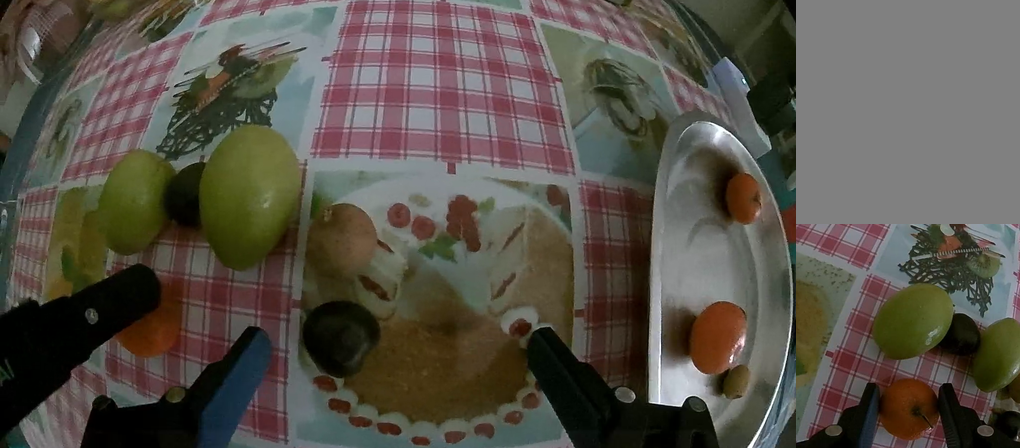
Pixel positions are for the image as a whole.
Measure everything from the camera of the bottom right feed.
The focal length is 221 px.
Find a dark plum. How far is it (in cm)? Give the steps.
Pixel: (961, 334)
Edge pixels: (954, 354), (972, 319)
Size in the image = √((972 - 954)² + (354 - 319)²) = 39 px
True size ≈ 2.7 cm
Distance from the camera = focal length · true size / size in the image = 221 · 2.7 / 39 = 15.3 cm
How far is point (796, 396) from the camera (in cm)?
12.4
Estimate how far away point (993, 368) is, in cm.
13.6
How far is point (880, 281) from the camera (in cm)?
15.2
